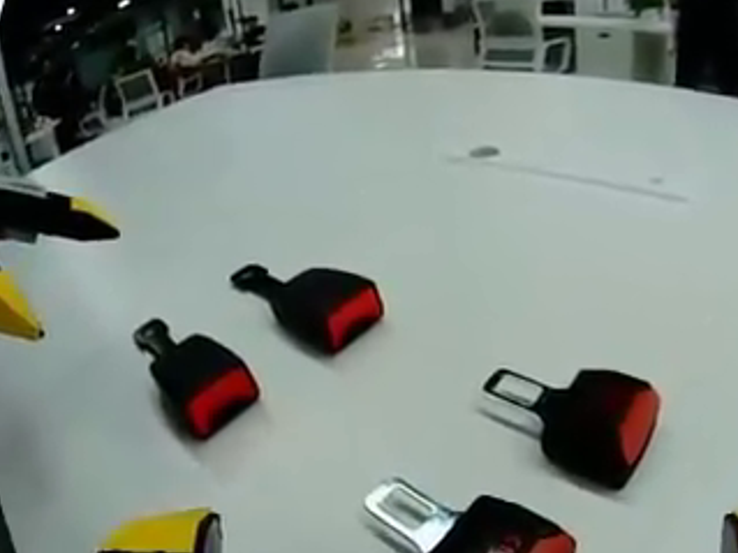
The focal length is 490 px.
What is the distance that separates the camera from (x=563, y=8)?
3392mm

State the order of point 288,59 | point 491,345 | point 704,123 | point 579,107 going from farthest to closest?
point 288,59 → point 579,107 → point 704,123 → point 491,345

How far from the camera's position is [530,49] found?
2604 millimetres

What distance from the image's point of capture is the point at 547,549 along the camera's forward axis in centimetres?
14.9

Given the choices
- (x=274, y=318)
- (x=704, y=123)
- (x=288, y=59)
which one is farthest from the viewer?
(x=288, y=59)

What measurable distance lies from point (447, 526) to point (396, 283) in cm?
21.2

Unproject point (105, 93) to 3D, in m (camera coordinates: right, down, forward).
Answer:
(-2.672, -1.805, 4.119)

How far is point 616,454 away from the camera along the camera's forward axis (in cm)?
18.3

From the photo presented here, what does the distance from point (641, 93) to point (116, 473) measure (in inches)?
42.91

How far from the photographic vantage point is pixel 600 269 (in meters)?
0.344

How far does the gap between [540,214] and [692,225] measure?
0.488ft

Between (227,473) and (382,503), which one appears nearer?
(382,503)

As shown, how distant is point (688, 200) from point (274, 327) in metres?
0.418

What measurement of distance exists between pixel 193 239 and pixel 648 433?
19.34 inches

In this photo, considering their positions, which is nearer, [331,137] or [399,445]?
[399,445]

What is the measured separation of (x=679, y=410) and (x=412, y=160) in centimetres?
48.2

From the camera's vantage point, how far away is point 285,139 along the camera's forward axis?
859 millimetres

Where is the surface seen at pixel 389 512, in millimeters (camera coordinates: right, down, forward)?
(7, 107, 206)

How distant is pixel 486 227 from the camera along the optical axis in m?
0.431

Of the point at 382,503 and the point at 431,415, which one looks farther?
the point at 431,415

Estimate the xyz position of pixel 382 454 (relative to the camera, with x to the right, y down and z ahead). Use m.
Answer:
(0.005, 0.090, 0.239)

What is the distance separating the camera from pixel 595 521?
178 mm

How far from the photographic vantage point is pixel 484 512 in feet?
0.554
